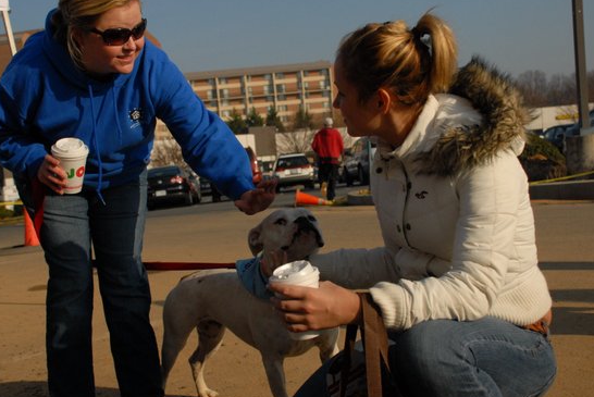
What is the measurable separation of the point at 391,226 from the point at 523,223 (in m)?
0.48

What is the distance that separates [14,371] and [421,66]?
11.1 feet

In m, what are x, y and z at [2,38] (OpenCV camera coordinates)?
(-17.00, -9.24, 44.99)

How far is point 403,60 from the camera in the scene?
104 inches

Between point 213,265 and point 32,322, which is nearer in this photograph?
point 213,265

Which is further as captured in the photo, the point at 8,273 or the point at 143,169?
the point at 8,273

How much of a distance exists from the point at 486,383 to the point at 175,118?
197 centimetres

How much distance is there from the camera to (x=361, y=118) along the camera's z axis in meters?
2.80

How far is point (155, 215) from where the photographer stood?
21.6 meters

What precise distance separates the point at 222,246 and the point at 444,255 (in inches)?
303

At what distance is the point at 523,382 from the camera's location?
2577 millimetres

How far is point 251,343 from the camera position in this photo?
4.04 meters

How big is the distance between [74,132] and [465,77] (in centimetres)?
175

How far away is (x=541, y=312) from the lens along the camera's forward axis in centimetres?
271

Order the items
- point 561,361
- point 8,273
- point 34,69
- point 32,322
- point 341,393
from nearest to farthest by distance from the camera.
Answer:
1. point 341,393
2. point 34,69
3. point 561,361
4. point 32,322
5. point 8,273

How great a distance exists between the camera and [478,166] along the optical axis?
252 centimetres

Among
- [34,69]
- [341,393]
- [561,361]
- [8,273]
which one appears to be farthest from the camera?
[8,273]

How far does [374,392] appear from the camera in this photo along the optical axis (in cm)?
224

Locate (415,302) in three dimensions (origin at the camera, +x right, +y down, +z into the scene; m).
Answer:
(0.36, 0.32, 2.38)

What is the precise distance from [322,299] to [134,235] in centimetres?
173

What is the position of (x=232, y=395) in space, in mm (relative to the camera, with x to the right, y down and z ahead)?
(-343, 1042, 4151)

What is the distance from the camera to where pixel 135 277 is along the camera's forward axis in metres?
3.73

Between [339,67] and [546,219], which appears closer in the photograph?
[339,67]
